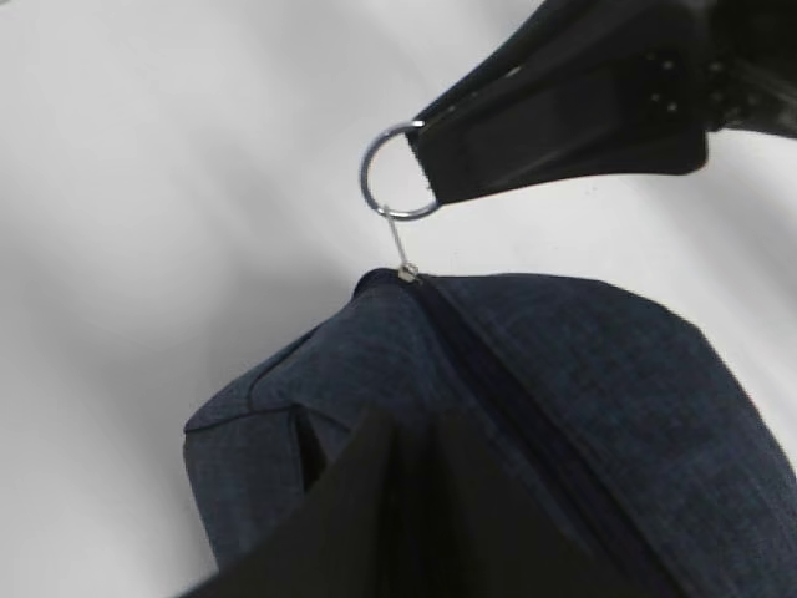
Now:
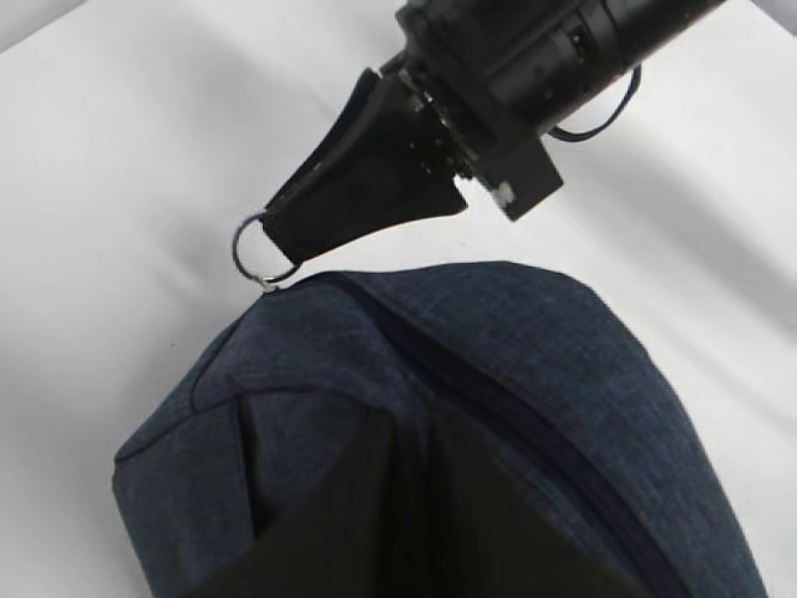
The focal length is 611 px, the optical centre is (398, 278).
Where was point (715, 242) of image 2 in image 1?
[795, 287]
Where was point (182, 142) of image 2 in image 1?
[273, 88]
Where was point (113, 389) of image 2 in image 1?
[169, 328]
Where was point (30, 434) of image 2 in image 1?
[81, 358]
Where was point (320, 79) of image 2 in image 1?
[421, 46]
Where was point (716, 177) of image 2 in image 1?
out of view
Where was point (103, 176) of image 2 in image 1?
[190, 110]
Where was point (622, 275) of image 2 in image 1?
[694, 305]
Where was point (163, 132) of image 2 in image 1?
[256, 75]
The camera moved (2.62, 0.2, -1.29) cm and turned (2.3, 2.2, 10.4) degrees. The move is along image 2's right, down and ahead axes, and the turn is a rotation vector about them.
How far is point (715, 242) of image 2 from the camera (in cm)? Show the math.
Match in image 1: (795, 287)
Lens distortion: small
Corrected for the turn = (795, 287) rotated by (-2.3, -2.2, -10.4) degrees = (760, 243)
Disparity in x = 760 - 715 = 45 px
Pixels from centre = 760 - 398 = 362 px
Depth = (focal length · move right - pixels from centre · move ahead) / disparity = (611 · 2.62 - 362 · (-1.29)) / 45 = (1600.82 - (-466.98)) / 45 = 2067.8 / 45 = 46.0 cm
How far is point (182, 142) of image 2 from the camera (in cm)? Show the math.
Match in image 1: (273, 88)
Lens distortion: small
Corrected for the turn = (273, 88) rotated by (-2.3, -2.2, -10.4) degrees = (220, 140)
Disparity in x = 220 - 182 = 38 px
Pixels from centre = 220 - 398 = -178 px
Depth = (focal length · move right - pixels from centre · move ahead) / disparity = (611 · 2.62 - (-178) · (-1.29)) / 38 = (1600.82 - 229.62) / 38 = 1371.2 / 38 = 36.1 cm
